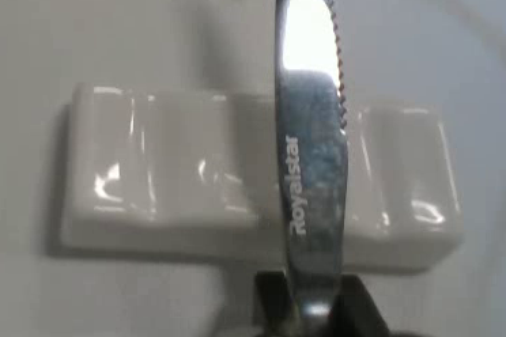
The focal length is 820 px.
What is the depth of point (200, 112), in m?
0.212
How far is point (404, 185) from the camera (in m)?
0.209
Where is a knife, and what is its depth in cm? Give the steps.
Position in the image: (309, 87)
Endpoints: (276, 109), (343, 106)
Apparent span = √((343 - 276)² + (109 - 106)²) = 67 px
Real span ≈ 1.4 cm
Depth = focal length · real span / apparent span = 820 · 1.4 / 67 = 17.1 cm
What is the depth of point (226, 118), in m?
0.211
